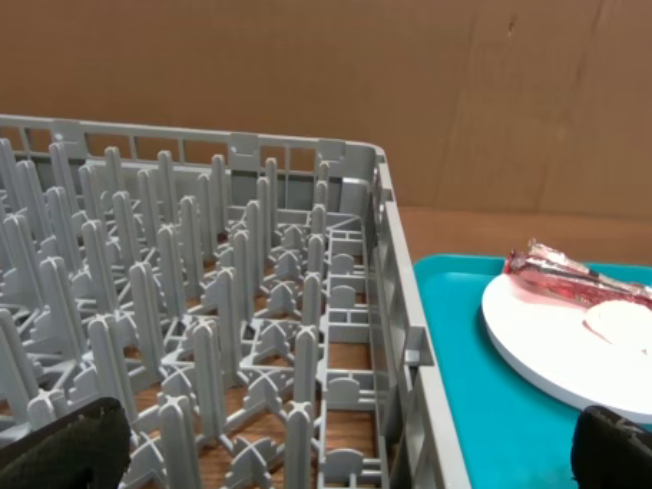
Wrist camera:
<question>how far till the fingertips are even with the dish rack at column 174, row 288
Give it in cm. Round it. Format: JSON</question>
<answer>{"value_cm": 23}</answer>
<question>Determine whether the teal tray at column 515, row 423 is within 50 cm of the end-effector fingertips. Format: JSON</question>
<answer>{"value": true}</answer>
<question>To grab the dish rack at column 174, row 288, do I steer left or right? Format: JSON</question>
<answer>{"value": "left"}</answer>
